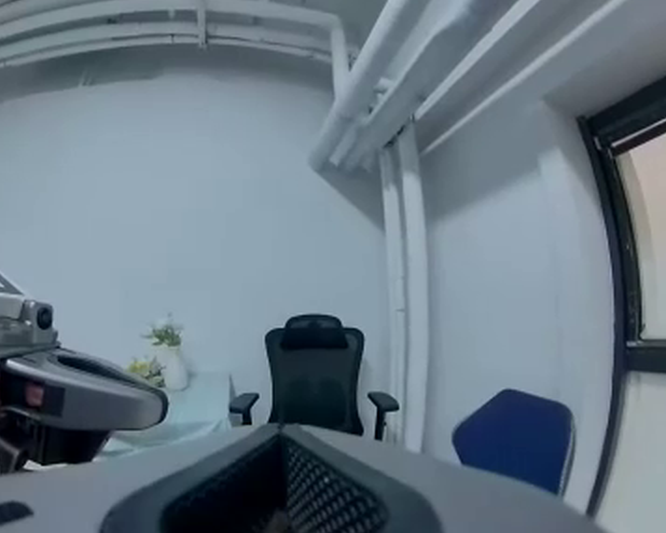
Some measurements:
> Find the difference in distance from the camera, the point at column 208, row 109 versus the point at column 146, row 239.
0.19 meters
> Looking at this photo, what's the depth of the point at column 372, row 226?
1.60 meters
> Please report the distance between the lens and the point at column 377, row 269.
1.58 meters
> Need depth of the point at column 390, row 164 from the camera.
1.28 meters
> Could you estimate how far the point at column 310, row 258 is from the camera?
1.45 meters
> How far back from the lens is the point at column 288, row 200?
1.45 meters
